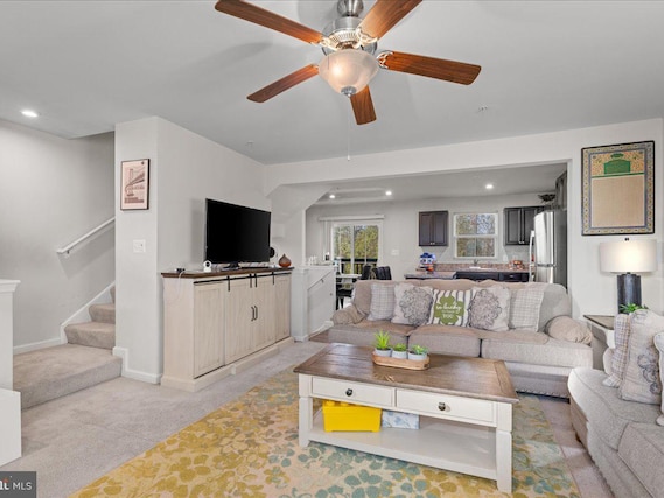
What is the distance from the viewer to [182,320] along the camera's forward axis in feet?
10.4

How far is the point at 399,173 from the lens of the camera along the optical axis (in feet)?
14.0

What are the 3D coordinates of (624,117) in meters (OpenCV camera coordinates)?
(2.65, -1.19, 3.23)

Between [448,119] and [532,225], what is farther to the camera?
[532,225]

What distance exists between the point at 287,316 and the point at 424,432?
280 cm

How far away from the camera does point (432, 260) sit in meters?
7.62

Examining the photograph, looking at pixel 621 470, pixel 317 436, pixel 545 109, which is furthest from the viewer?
pixel 545 109

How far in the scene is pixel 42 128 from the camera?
3.62 meters

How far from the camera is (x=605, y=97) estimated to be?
281 centimetres

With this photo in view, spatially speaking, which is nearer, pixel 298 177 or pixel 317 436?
pixel 317 436

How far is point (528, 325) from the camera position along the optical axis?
3303 mm

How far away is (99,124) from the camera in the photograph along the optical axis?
345 cm

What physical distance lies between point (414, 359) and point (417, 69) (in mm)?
1632

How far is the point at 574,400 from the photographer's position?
2.23m

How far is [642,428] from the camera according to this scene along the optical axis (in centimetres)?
152

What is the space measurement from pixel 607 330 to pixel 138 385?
4014 millimetres

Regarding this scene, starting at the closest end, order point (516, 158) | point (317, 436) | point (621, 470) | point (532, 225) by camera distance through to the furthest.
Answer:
point (621, 470)
point (317, 436)
point (516, 158)
point (532, 225)

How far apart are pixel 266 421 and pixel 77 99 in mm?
2937

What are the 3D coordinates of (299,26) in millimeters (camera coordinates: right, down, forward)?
(-139, -942, 1500)

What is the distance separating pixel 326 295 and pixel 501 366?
11.4 feet

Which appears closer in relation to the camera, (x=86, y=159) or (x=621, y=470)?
(x=621, y=470)

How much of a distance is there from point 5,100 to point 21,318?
209 centimetres

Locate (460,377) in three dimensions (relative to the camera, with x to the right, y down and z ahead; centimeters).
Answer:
(74, 74, 205)
